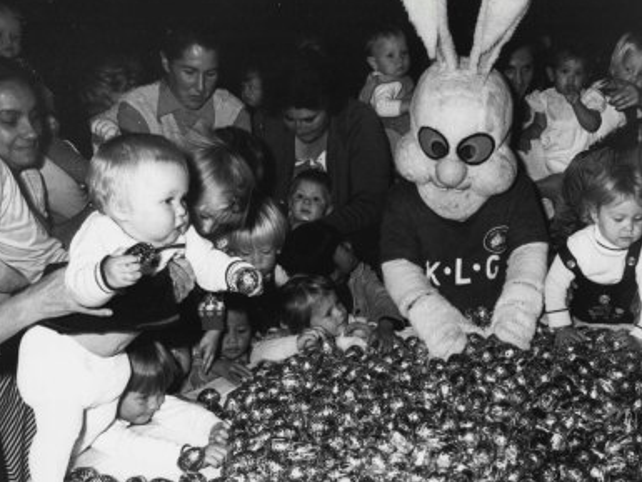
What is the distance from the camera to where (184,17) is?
1.39 metres

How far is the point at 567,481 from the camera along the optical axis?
1056 mm

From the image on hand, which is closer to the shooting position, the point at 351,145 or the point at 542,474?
the point at 542,474

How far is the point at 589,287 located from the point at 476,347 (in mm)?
347

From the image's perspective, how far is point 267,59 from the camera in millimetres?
1674

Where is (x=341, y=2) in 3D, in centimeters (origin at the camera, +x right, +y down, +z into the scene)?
(4, -48, 157)

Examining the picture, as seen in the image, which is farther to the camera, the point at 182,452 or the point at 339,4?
the point at 339,4

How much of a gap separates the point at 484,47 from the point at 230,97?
0.54 metres

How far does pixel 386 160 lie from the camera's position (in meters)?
1.69

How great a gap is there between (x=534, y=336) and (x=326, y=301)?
1.36 feet

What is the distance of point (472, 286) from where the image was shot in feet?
4.99

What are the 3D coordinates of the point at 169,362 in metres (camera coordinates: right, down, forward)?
(-0.24, 0.19, 1.23)

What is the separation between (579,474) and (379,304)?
636mm

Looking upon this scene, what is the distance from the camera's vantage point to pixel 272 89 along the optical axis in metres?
1.68

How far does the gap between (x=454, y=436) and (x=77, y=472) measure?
546mm

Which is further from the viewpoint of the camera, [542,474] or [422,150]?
[422,150]

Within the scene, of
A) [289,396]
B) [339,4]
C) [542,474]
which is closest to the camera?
[542,474]

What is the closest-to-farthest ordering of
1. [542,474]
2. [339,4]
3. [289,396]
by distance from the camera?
[542,474]
[289,396]
[339,4]

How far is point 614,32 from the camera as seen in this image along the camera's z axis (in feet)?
5.81

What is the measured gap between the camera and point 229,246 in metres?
1.40

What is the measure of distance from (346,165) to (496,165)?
40 centimetres

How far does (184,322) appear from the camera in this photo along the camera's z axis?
1417 millimetres

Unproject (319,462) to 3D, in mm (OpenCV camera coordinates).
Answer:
(-2, 330, 1144)
